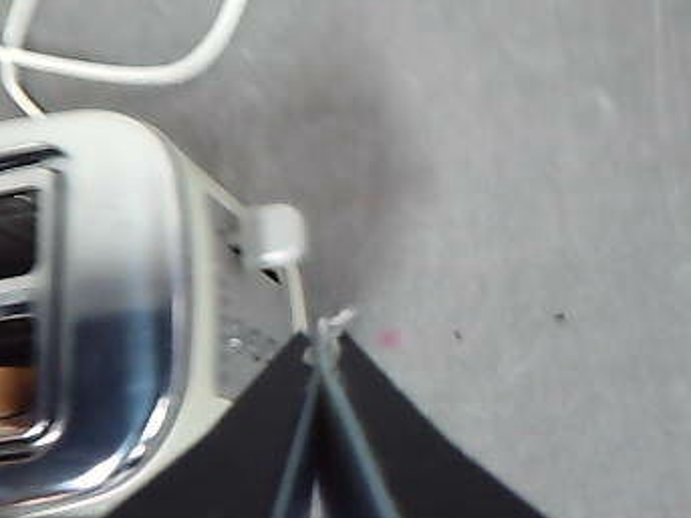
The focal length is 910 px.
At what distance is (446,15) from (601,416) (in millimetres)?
243

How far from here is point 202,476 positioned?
89mm

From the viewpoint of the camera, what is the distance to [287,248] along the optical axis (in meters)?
0.37

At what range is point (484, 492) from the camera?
8.9 cm

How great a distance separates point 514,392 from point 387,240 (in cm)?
10.6

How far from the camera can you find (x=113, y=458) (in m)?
0.32

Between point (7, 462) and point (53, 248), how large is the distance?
0.08 metres

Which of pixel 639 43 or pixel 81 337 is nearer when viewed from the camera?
pixel 81 337

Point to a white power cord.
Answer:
(148, 73)

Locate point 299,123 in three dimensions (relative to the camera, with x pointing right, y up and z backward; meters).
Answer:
(-0.028, 0.081, -0.538)

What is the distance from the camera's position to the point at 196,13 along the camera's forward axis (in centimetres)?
57.7

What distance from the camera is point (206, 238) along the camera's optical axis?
357 millimetres

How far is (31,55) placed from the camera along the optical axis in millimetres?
597

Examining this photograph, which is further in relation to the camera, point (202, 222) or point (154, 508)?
point (202, 222)

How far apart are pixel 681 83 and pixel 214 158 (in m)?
0.27

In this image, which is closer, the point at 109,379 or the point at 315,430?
the point at 315,430

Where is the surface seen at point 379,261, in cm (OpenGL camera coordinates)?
(1.9, -0.1, -50.4)

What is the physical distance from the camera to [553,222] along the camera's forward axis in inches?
19.06
